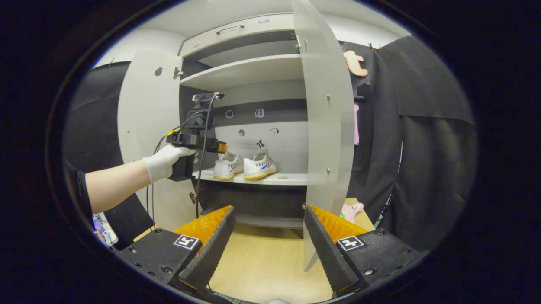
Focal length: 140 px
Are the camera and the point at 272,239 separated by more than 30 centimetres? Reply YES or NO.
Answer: YES
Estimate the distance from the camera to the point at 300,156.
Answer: The camera is 67.7 centimetres from the point at 300,156.
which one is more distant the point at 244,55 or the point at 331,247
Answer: The point at 244,55, it's more distant.
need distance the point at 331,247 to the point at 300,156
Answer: ~62.5 centimetres
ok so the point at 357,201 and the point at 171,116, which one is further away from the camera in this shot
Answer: The point at 357,201, it's more distant.
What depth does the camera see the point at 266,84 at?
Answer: I'd estimate 62.4 centimetres.
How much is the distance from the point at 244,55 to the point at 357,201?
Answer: Roughly 115.6 centimetres.
